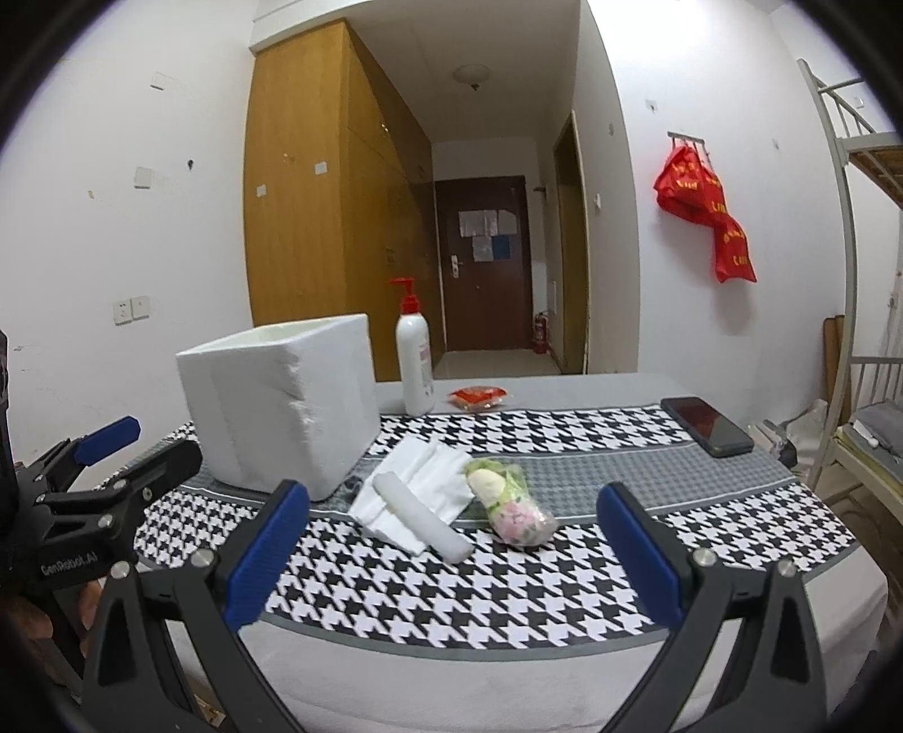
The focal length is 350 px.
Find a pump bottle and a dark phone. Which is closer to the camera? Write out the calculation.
Pump bottle: at (415, 361), depth ≈ 47.8 cm
Dark phone: at (706, 426), depth ≈ 35.4 cm
Depths: 35.4 < 47.8
Answer: dark phone
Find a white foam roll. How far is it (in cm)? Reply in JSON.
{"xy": [424, 519], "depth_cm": 26.0}
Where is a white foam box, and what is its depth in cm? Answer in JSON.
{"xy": [283, 406], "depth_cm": 27.8}
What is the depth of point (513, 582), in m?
0.209
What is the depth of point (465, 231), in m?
3.642
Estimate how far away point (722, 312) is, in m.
1.160
